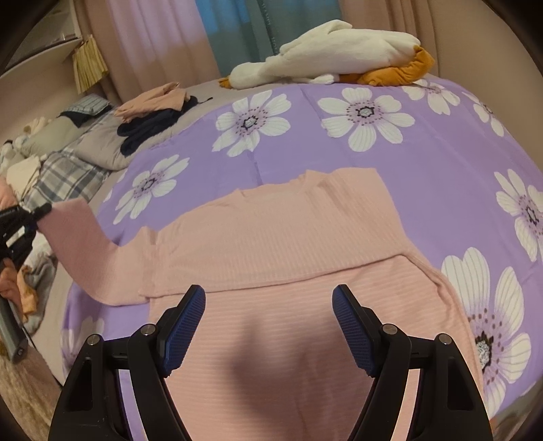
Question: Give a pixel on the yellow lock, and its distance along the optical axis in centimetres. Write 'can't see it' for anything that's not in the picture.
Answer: can't see it

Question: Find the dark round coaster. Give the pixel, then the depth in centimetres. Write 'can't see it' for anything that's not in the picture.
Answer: can't see it

Question: Can you see the purple flowered blanket? Yes or no?
Answer: Yes

